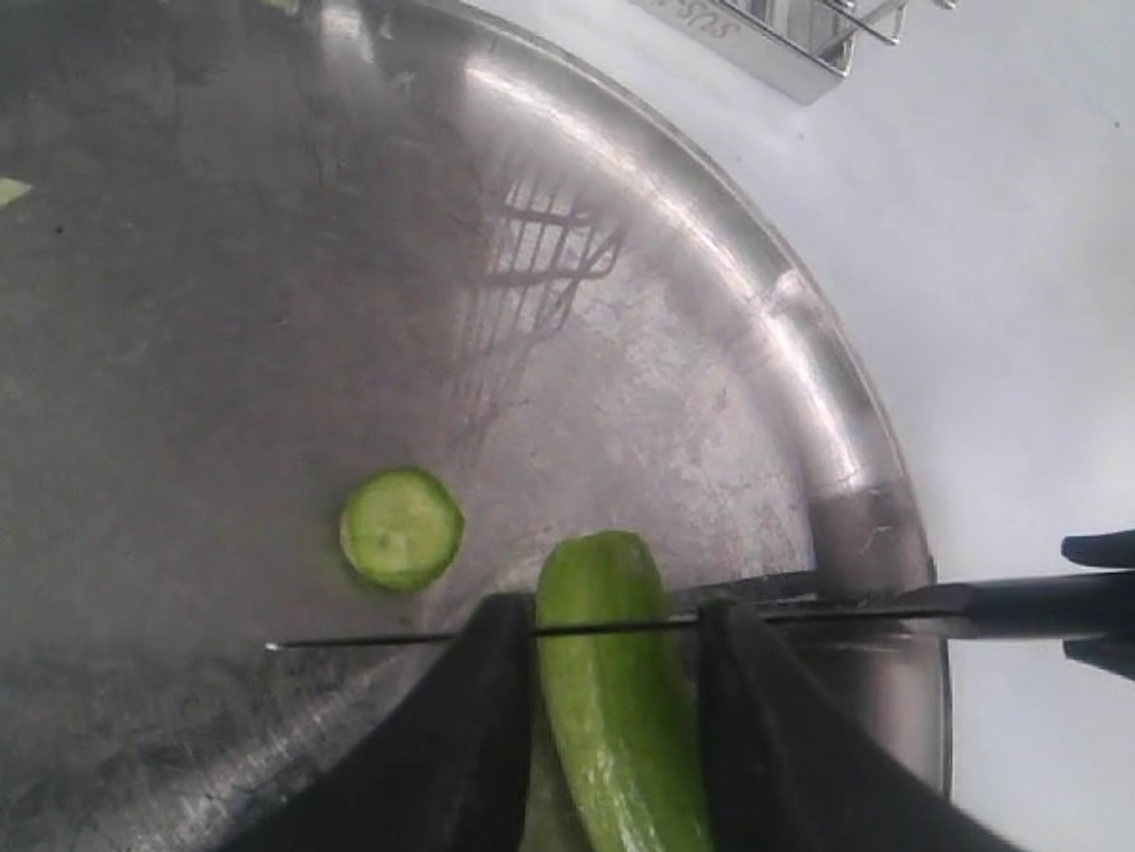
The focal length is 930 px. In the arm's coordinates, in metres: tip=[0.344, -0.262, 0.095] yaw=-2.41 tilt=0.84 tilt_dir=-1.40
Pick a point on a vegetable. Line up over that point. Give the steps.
Vegetable: pixel (635, 780)
Going straight down, the gripper lands at: (427, 683)
Gap right in the picture ≈ 0.015 m
Gap up in the picture ≈ -0.015 m
Picture right, in the arm's axes = (cos(yaw), sin(yaw)) = (cos(-2.41), sin(-2.41)) = (-0.744, -0.668)
Picture up, in the arm's axes = (-sin(yaw), cos(yaw)) = (0.668, -0.744)
Move = gap right · picture right + gap up · picture up = 0.015 · (-0.744, -0.668) + (-0.015) · (0.668, -0.744) = (-0.021, 0.001) m
Target = tip + move = (0.344, -0.262) + (-0.021, 0.001) = (0.323, -0.261) m
Length of the move = √((-0.021)² + 0.001²) = 0.021 m
Already lined up (within 0.02 m)? 0.021 ≥ 0.02, so no
